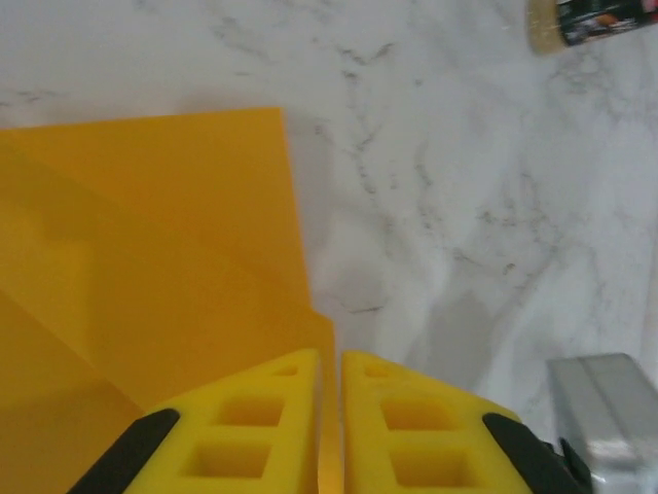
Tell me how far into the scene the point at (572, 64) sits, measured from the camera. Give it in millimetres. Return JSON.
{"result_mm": 275}

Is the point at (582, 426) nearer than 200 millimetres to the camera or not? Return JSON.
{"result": true}

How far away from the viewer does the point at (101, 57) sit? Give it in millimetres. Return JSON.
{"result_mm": 89}

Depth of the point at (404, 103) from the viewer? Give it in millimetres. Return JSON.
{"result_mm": 160}

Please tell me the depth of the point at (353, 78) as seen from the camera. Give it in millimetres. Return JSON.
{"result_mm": 141}

